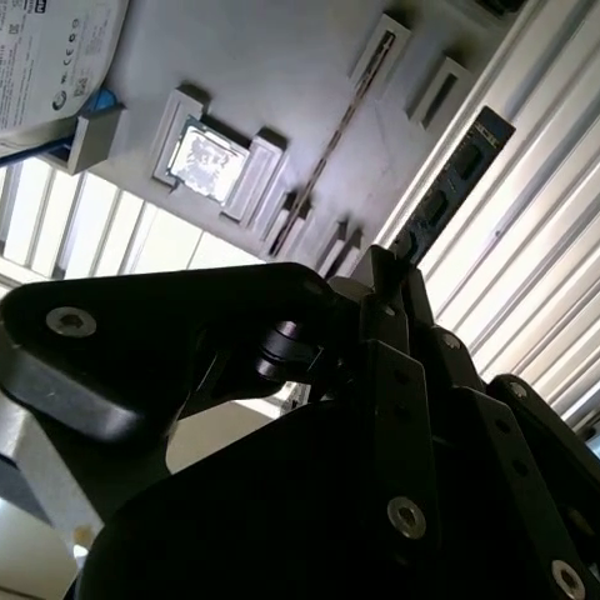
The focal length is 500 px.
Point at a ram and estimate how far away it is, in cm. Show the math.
Location: (454, 188)
Endpoints: (403, 258), (500, 118)
Size in the image = √((500 − 403)² + (258 − 118)²) = 170 px
Real size ≈ 4.8 cm
Depth = focal length × real size / size in the image = 500 × 4.8 / 170 = 14.1 cm
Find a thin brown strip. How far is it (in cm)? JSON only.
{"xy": [338, 135], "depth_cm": 27.7}
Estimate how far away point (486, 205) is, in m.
0.301
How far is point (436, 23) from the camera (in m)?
0.248
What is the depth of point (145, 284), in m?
0.086
